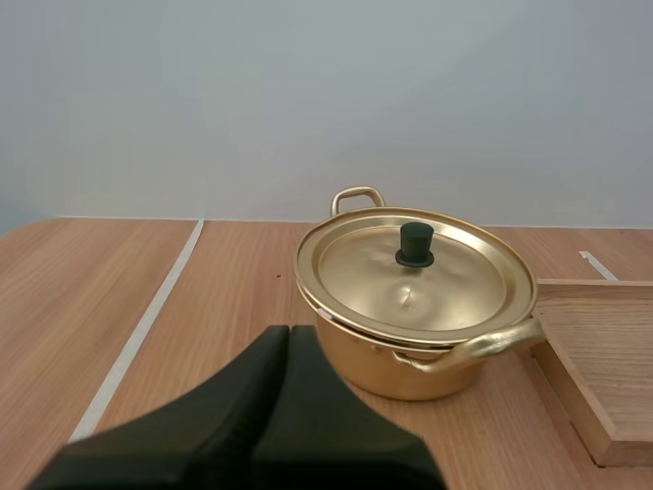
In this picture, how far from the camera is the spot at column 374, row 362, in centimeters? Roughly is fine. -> ~25 cm.
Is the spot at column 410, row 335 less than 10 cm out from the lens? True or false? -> False.
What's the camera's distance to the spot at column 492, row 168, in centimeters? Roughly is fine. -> ~46 cm.
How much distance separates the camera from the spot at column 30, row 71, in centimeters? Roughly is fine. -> ~41 cm.
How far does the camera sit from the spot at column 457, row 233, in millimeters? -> ~335 mm.
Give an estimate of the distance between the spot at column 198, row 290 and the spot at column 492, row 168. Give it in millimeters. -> ~352 mm.
